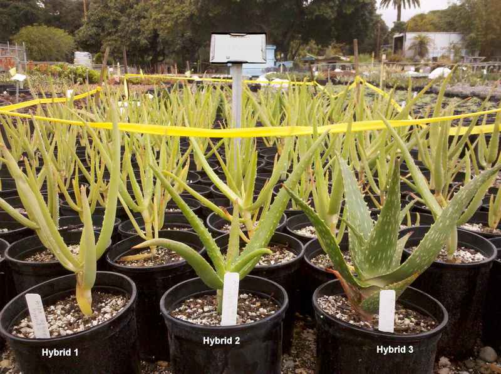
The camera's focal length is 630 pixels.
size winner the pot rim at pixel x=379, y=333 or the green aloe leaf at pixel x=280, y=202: The green aloe leaf.
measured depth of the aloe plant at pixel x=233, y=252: 87 centimetres.
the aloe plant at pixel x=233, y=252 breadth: 25 centimetres.
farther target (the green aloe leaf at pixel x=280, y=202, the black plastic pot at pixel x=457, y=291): The black plastic pot.
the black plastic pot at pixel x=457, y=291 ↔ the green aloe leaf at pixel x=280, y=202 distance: 36 centimetres.
